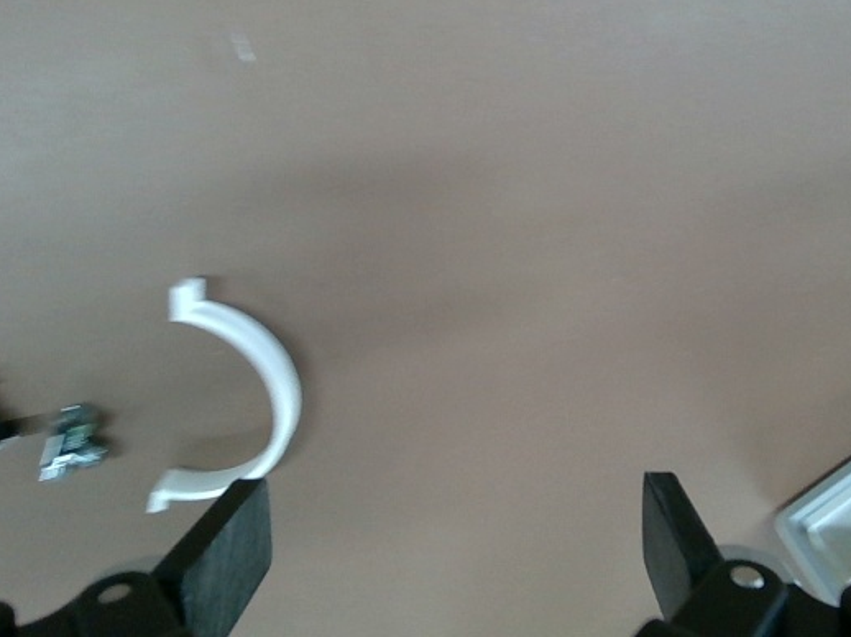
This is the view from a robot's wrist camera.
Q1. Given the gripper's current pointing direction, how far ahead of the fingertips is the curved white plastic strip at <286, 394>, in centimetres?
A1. 30.9 centimetres

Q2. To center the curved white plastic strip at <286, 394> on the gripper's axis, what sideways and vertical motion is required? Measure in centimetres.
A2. Left by 15.1 centimetres, down by 7.4 centimetres

